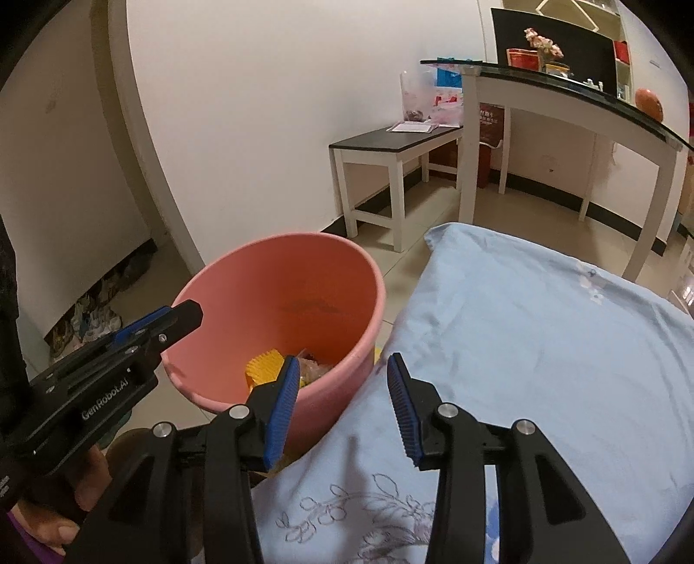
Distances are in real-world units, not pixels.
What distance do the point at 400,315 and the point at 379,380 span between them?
80mm

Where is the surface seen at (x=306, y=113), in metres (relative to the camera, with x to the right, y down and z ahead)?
(-0.143, -0.662, 0.812)

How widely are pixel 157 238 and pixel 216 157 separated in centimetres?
135.3

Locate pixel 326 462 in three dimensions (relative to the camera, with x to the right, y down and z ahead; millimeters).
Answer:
(-13, 113, 155)

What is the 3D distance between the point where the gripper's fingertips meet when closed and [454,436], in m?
0.072

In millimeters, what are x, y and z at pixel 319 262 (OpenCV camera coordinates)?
(-32, -38, 323)

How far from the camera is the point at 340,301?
1.110 feet

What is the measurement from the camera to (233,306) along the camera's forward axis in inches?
12.88

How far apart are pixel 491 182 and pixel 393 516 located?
1998mm

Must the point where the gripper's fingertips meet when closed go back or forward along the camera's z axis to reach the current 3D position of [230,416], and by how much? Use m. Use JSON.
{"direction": "back", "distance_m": 0.057}

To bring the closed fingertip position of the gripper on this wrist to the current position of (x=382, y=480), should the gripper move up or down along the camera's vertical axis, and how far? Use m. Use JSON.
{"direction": "down", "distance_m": 0.086}

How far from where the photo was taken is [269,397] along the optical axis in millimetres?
88

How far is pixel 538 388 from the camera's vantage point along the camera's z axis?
0.167 metres

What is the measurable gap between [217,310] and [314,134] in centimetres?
85.5

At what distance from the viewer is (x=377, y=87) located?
102.4 cm

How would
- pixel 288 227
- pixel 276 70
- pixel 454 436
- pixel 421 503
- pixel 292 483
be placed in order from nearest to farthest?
1. pixel 454 436
2. pixel 421 503
3. pixel 292 483
4. pixel 276 70
5. pixel 288 227

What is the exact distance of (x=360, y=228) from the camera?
1.303m

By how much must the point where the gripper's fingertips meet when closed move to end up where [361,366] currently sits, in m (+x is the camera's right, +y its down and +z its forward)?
(0.010, 0.017, 0.062)

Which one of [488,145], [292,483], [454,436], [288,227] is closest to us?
[454,436]

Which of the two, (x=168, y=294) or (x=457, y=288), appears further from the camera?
(x=168, y=294)

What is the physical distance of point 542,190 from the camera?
1345 mm

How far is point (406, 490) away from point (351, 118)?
124.1 cm

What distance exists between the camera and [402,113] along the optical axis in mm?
1259

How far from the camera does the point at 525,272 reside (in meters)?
0.255

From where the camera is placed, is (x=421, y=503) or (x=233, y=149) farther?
(x=233, y=149)

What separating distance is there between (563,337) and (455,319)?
0.385 feet

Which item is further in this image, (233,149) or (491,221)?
(491,221)
